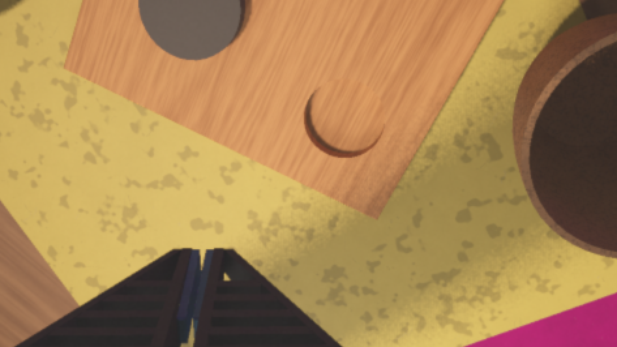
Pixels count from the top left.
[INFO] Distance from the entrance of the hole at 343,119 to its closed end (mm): 8
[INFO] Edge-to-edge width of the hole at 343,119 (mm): 41
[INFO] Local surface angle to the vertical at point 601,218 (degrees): 5
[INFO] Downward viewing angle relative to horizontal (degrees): 68
